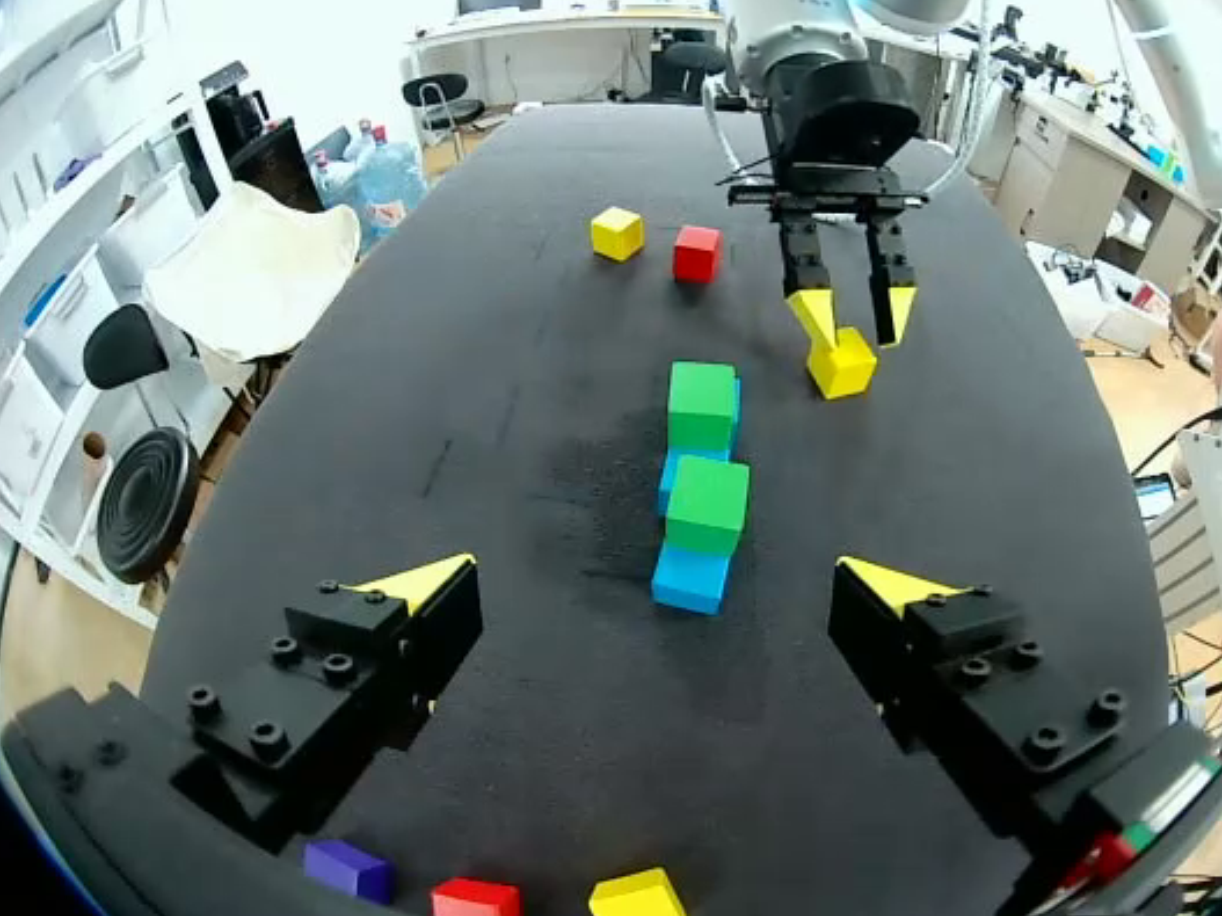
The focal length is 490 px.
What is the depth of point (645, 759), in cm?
16.9
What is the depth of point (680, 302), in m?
0.355
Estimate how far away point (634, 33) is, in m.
2.433
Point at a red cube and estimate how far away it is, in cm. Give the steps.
Position in the image: (694, 253)
Edge pixels: (694, 282), (700, 227)
Size in the image = sqrt((700 - 694)^2 + (282 - 227)^2) = 55 px
True size: about 4.3 cm
Distance = focal length * true size / size in the image = 490 * 4.3 / 55 = 38.3 cm
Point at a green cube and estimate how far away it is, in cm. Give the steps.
Position in the image: (710, 492)
Edge pixels: (700, 550), (715, 460)
Size in the image = sqrt((715 - 700)^2 + (550 - 460)^2) = 91 px
True size: about 3.8 cm
Distance = focal length * true size / size in the image = 490 * 3.8 / 91 = 20.5 cm
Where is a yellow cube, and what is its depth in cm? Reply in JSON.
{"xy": [617, 235], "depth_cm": 36.7}
